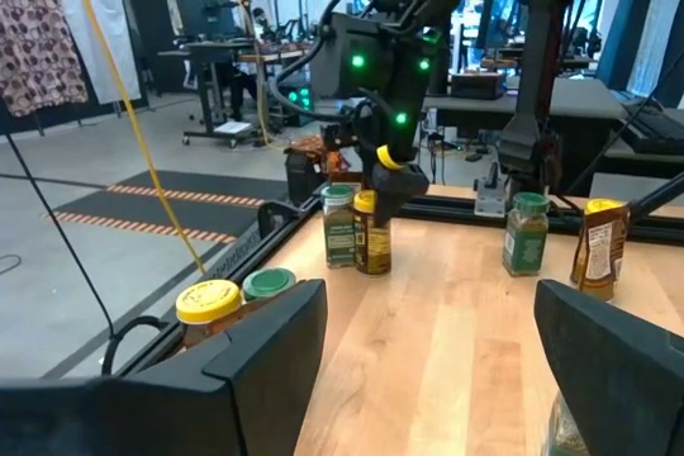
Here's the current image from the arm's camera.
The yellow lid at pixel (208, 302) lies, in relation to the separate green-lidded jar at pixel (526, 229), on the left side of it in the image.
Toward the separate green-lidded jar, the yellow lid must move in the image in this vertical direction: up.
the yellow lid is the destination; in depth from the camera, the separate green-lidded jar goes closer
